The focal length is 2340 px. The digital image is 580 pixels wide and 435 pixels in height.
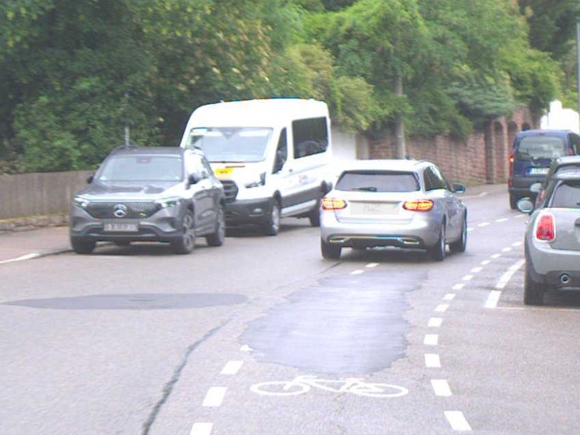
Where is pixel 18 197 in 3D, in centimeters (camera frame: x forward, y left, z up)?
(4197, 489, 35)

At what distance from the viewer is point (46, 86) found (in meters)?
48.6

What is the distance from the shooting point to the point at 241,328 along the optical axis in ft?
73.8

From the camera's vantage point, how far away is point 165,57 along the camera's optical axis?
5058 centimetres

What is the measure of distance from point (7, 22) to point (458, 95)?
30.4 m

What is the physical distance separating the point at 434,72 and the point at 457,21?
124 inches

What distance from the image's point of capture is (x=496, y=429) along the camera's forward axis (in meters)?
14.6

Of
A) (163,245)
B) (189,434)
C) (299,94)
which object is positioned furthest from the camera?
(299,94)

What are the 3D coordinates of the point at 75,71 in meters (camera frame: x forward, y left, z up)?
(48.63, 4.47, 3.02)

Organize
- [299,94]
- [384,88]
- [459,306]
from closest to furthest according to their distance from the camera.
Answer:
1. [459,306]
2. [299,94]
3. [384,88]

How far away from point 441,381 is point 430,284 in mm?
13412

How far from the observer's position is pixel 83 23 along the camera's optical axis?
4895cm

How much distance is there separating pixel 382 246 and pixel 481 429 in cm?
1858

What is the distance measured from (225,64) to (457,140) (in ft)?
80.7

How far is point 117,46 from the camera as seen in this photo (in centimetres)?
5198

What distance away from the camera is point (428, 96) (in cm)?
7601

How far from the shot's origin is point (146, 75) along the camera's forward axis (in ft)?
159

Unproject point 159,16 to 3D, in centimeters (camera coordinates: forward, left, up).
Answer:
(4655, 259, 398)

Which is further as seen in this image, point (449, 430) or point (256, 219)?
point (256, 219)

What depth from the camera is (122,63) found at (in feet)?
159

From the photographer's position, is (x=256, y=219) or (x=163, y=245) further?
(x=256, y=219)

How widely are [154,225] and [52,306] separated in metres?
9.63
